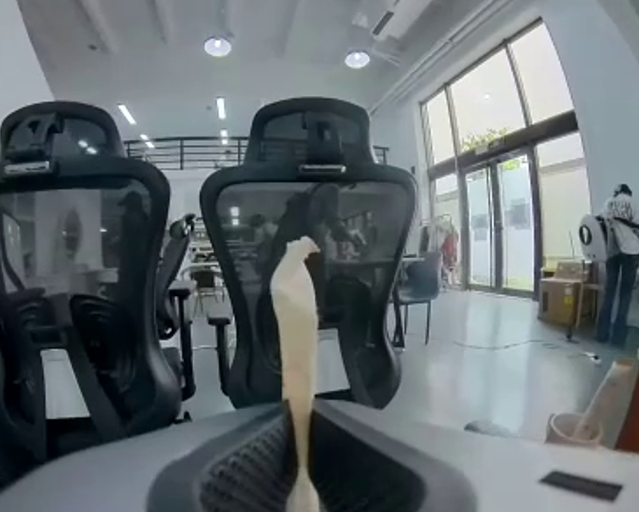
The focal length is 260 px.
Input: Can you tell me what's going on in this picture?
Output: A pale, narrow object stands upright in front of the camera, with black mesh office chairs behind it in a bright, high-ceilinged room with tall glass doors.
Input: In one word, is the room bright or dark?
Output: Bright
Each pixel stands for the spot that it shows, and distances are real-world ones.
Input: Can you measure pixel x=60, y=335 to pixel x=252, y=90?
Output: It's about 21 feet.
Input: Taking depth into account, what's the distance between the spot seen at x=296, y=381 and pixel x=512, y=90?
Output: Looks like 18 feet.
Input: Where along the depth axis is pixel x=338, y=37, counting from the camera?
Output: About 15 feet.
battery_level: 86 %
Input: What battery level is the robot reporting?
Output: 86 %
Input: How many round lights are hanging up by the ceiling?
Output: There are two round ceiling lights.
